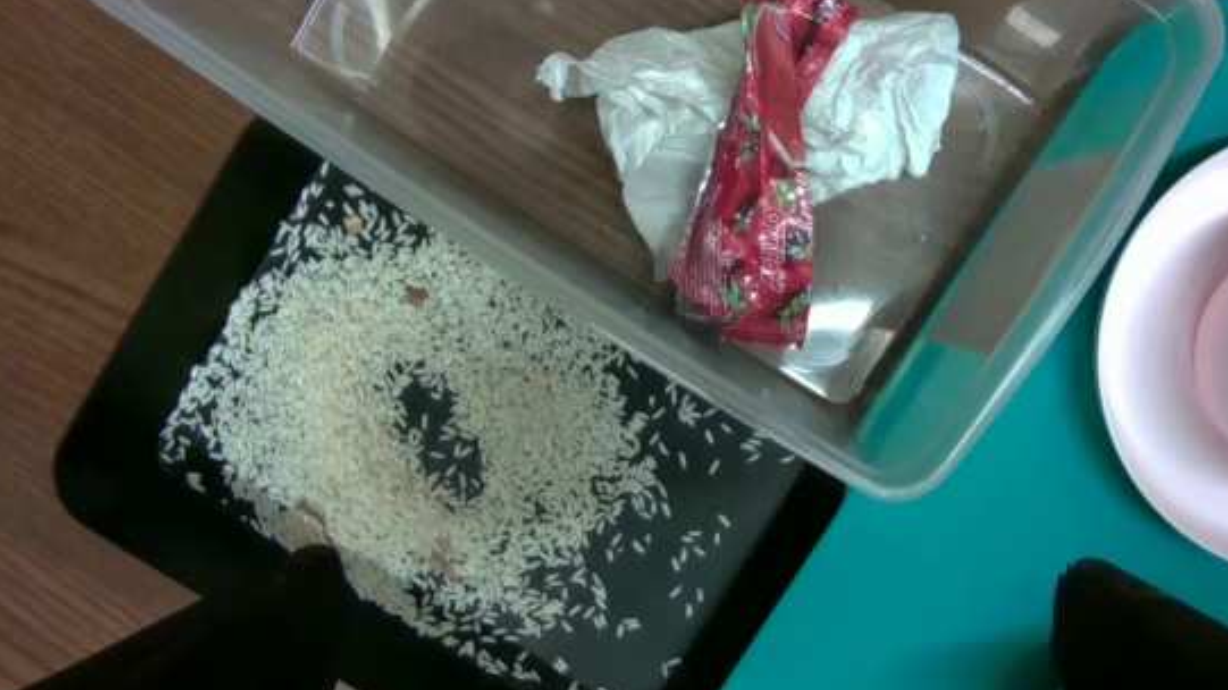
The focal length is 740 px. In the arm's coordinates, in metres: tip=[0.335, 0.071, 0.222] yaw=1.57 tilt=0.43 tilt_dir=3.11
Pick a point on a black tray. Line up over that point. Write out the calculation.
Black tray: pixel (130, 498)
Where the gripper would land: (696, 392)
Gap right in the image ≈ -0.239 m
Gap up in the image ≈ -0.046 m
Image right, in the arm's axes = (cos(yaw), sin(yaw)) = (cos(1.57), sin(1.57)) = (0.001, 1.000)
Image up, in the arm's axes = (-sin(yaw), cos(yaw)) = (-1.000, 0.001)
Move = gap right × image right + gap up × image up = -0.239 × (0.001, 1.000) + (-0.046) × (-1.000, 0.001) = (0.046, -0.239) m
Goal = tip + move = (0.335, 0.071) + (0.046, -0.239) = (0.381, -0.168) m
Distance to move = √(0.046² + (-0.239)²) = 0.243 m
Already lined up (within 0.02 m)? 0.243 ≥ 0.02, so no
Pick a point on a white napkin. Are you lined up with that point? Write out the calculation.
White napkin: pixel (661, 76)
Where the gripper would land: (696, 392)
Gap right in the image ≈ -0.013 m
Gap up in the image ≈ 0.118 m
Image right, in the arm's axes = (cos(yaw), sin(yaw)) = (cos(1.57), sin(1.57)) = (0.001, 1.000)
Image up, in the arm's axes = (-sin(yaw), cos(yaw)) = (-1.000, 0.001)
Move = gap right × image right + gap up × image up = -0.013 × (0.001, 1.000) + 0.118 × (-1.000, 0.001) = (-0.118, -0.013) m
Goal = tip + move = (0.335, 0.071) + (-0.118, -0.013) = (0.217, 0.058) m
Distance to move = √((-0.118)² + (-0.013)²) = 0.119 m
Lined up (within 0.02 m)? 0.119 ≥ 0.02, so no
